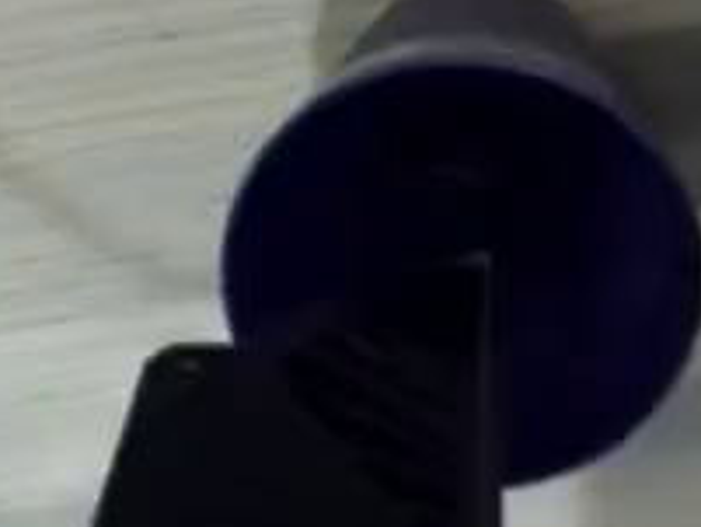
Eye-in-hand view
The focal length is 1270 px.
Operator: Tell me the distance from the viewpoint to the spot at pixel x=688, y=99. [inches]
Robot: 11.2 inches
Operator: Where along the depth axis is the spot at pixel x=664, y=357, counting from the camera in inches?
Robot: 7.6 inches
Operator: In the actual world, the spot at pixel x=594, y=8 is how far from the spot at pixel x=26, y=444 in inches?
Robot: 7.3 inches
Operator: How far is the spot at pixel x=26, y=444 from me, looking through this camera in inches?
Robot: 13.6 inches
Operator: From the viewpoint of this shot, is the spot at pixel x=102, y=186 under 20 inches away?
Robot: Yes
